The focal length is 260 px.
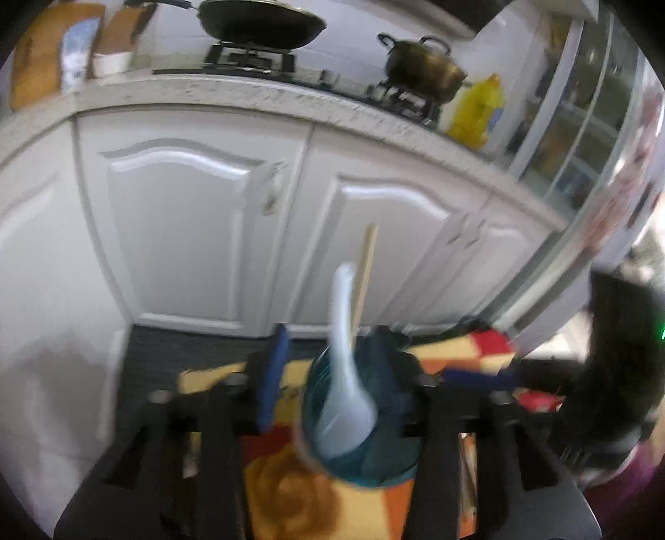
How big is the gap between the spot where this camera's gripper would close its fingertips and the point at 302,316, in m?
0.632

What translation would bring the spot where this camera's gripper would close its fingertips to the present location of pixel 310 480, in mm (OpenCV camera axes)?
(-19, 186, 74)

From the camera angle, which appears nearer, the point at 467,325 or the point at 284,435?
the point at 284,435

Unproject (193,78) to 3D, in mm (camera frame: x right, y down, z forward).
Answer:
(-192, -274, 246)

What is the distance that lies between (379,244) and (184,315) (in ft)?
1.914

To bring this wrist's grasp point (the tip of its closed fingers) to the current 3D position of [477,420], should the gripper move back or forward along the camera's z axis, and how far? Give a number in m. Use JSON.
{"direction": "back", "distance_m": 0.067}

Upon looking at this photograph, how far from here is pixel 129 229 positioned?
421 mm

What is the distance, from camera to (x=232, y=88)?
27.2 cm

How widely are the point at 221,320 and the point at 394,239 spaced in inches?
21.15

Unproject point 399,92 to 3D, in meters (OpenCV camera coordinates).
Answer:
(0.204, -0.520, 0.591)

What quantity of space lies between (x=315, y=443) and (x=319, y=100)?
395 mm

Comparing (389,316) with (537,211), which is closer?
(537,211)

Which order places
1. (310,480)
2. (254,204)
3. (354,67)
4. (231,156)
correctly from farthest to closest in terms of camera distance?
(354,67), (254,204), (231,156), (310,480)

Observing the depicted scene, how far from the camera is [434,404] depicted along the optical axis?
68 mm

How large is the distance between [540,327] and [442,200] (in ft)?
2.320

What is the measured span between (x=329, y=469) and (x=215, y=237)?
0.473 meters

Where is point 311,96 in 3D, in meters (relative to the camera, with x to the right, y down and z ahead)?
(-0.025, -0.251, 0.303)

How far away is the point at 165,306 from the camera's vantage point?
0.622 m

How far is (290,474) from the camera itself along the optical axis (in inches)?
8.02

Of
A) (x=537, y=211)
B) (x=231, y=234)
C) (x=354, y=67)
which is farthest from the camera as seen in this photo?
(x=354, y=67)

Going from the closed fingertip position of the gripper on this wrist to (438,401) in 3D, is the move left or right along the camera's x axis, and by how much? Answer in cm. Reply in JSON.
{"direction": "right", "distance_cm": 3.5}

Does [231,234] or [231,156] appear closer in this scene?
[231,156]

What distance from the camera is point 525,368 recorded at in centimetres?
13.4

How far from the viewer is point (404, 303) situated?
0.795 meters

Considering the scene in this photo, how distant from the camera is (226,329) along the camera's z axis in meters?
0.735

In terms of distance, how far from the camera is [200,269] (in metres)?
0.543

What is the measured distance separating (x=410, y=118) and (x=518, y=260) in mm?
672
